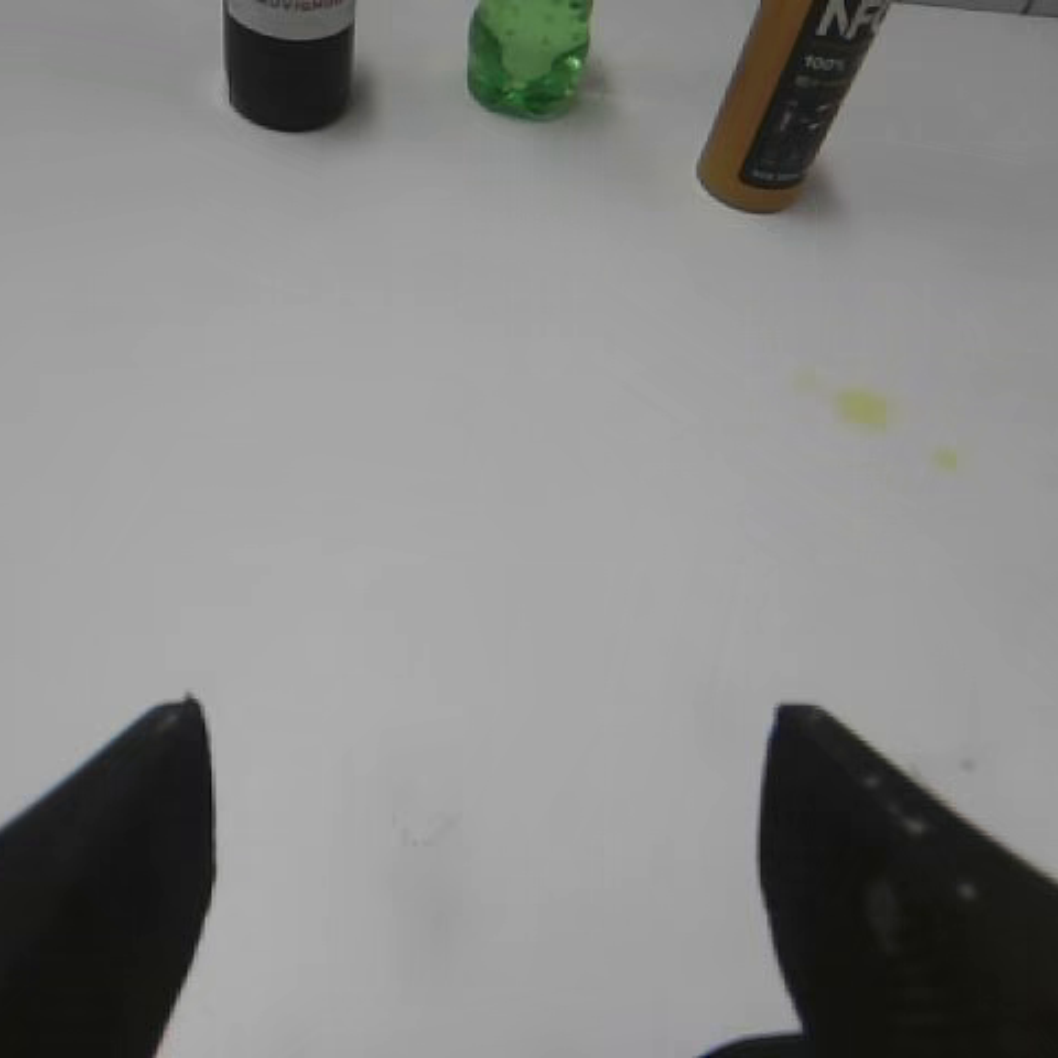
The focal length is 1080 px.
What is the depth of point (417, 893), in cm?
30.6
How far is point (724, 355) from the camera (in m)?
0.444
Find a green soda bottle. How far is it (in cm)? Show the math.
Position in the image: (530, 45)
Edge pixels: (471, 54), (585, 60)
Size in pixels = √((585 − 471)² + (60 − 54)²) = 114 px
Actual size ≈ 5.4 cm
Distance = focal length × actual size ÷ size in pixels = 1080 × 5.4 ÷ 114 = 51.2 cm
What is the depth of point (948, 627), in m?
0.375
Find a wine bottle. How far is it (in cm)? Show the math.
Position in the image: (289, 49)
Edge pixels: (225, 66), (351, 66)
Size in pixels = 351 − 225 = 126 px
Actual size ≈ 5.6 cm
Distance = focal length × actual size ÷ size in pixels = 1080 × 5.6 ÷ 126 = 48.0 cm
